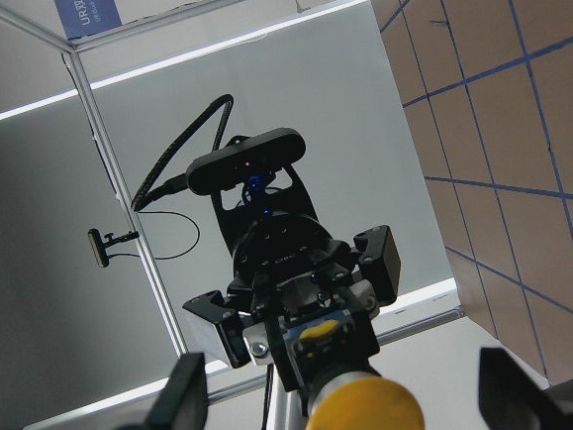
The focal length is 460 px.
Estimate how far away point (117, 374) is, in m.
2.49
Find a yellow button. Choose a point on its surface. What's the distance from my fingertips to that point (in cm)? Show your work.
Where the fingertips would meet: at (339, 363), depth ≈ 16.0 cm
Yellow button: at (320, 331), depth ≈ 18.1 cm
Ahead = object depth - fingertip depth = 18.1 - 16.0 = 2.1 cm
Right of the fingertips ≈ -0.6 cm
Down from the fingertips ≈ -0.5 cm
Straight-line distance = √(ahead² + right² + down²) = √(2.1² + (-0.6)² + (-0.5)²) = 2.2 cm
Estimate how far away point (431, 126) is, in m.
1.26
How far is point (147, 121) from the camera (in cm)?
242.1
